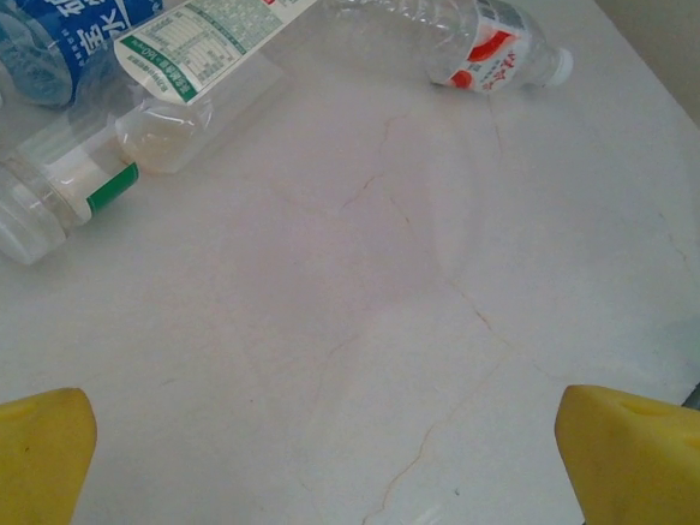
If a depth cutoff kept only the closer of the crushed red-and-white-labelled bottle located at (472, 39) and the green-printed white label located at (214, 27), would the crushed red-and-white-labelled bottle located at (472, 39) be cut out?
yes
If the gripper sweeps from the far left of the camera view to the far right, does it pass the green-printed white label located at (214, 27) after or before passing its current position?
before
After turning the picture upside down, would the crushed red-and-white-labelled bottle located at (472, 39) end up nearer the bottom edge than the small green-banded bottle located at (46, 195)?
yes
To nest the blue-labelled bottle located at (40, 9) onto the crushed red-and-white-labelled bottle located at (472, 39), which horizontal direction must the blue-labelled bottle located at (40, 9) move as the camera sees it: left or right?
right
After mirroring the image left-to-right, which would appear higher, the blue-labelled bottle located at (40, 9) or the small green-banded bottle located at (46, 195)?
the blue-labelled bottle
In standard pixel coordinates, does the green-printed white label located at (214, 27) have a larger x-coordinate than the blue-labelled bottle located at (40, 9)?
yes
